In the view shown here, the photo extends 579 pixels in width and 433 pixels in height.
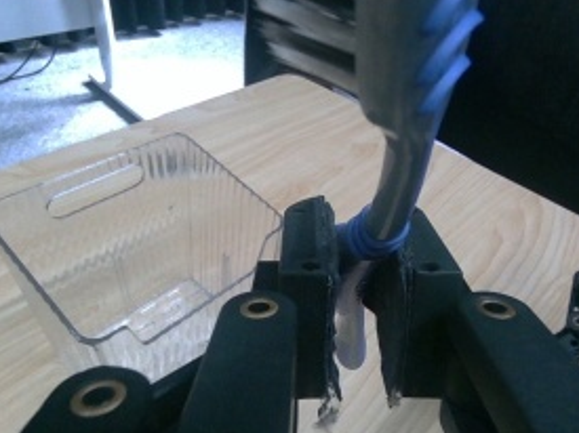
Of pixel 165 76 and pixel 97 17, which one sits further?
pixel 165 76

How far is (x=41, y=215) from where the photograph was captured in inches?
9.02

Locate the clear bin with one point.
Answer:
(123, 244)

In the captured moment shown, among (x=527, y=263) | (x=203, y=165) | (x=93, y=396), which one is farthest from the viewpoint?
(x=527, y=263)

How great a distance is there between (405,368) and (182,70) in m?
2.017

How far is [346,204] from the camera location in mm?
420

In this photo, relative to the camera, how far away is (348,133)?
521 mm

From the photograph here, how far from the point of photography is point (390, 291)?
8.6 cm

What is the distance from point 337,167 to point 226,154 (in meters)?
0.113

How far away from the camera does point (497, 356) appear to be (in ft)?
0.194

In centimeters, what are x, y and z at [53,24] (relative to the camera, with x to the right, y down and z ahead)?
(-76.2, -62.4, 151.1)

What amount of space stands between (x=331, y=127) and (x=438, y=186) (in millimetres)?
143

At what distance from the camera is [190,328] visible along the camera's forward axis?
21.7 cm

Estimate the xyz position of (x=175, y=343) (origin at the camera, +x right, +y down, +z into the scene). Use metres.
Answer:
(-0.053, 0.059, 0.214)

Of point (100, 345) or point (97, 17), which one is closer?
point (100, 345)

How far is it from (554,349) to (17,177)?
0.446m

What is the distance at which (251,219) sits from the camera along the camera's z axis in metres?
0.253

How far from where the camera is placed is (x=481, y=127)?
1271 mm

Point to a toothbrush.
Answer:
[409,129]
